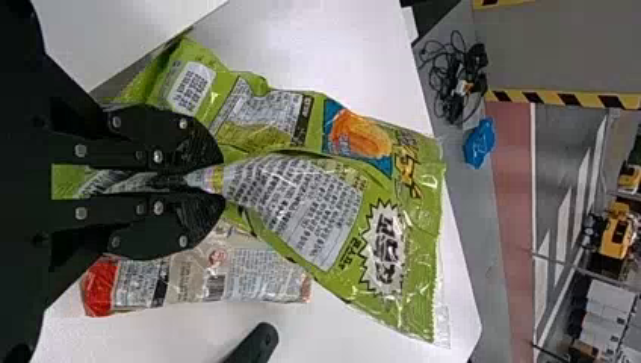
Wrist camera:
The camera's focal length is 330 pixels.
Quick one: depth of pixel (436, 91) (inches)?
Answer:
71.4 inches
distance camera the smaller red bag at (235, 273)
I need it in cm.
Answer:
29.2 centimetres
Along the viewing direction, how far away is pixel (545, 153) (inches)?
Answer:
142.9 inches
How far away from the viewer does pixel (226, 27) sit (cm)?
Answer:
29.5 centimetres
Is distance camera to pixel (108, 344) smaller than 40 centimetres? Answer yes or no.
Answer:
yes
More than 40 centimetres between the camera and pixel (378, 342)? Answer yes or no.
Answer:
yes
